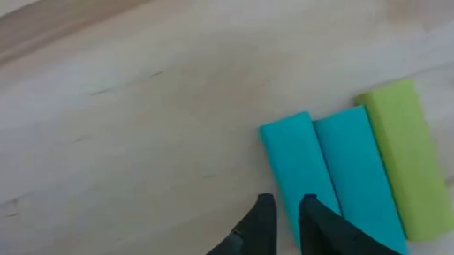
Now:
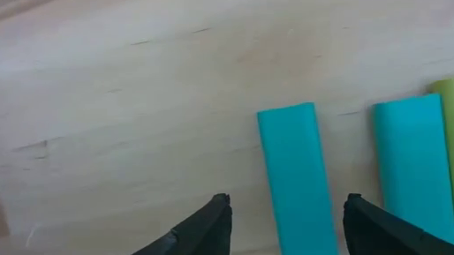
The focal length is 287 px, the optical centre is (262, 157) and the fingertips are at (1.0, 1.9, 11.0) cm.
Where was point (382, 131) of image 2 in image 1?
[324, 143]
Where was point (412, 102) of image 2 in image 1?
[342, 116]
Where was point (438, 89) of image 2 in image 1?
[362, 101]
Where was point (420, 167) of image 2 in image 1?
[360, 169]
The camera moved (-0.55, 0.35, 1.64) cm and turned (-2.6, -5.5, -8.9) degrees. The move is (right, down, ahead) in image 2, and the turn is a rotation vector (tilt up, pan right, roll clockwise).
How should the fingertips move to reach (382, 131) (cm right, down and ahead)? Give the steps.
Match in image 1: (324, 143)
Lens distortion: small
Without the rotation = (324, 143) rotated by (2.6, 5.5, 8.9) degrees = (356, 142)
Parallax in x = 356 − 382 = -26 px
Pixels from centre = 356 − 262 = 94 px
Depth = (focal length × move right − pixels from centre × move ahead) / parallax = (287 × (-0.55) − 94 × 1.64) / (-26) = (-157.85 − 154.16) / (-26) = -312.01 / (-26) = 12.0 cm
Right of the camera = (x − centre x) × depth / focal length = (382 − 262) × 12.0 / 287 = 5.0 cm
Down from the camera = (y − centre y) × depth / focal length = (131 − 157) × 12.0 / 287 = -1.1 cm
Offset = (right, down, depth) − fingertips = (5.0, -1.1, 12.0) − (1.0, 1.9, 11.0) = (4.0, -3.0, 1.0) cm
Between the fingers? no
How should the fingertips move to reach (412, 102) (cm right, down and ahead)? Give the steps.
Match in image 1: (342, 116)
Lens distortion: small
Without the rotation = (342, 116) rotated by (2.6, 5.5, 8.9) degrees = (380, 117)
Parallax in x = 380 − 412 = -32 px
Pixels from centre = 380 − 262 = 118 px
Depth = (focal length × move right − pixels from centre × move ahead) / parallax = (287 × (-0.55) − 118 × 1.64) / (-32) = (-157.85 − 193.52) / (-32) = -351.37 / (-32) = 11.0 cm
Right of the camera = (x − centre x) × depth / focal length = (412 − 262) × 11.0 / 287 = 5.7 cm
Down from the camera = (y − centre y) × depth / focal length = (102 − 157) × 11.0 / 287 = -2.1 cm
Offset = (right, down, depth) − fingertips = (5.7, -2.1, 11.0) − (1.0, 1.9, 11.0) = (4.7, -4.0, 0.0) cm
Between the fingers? no
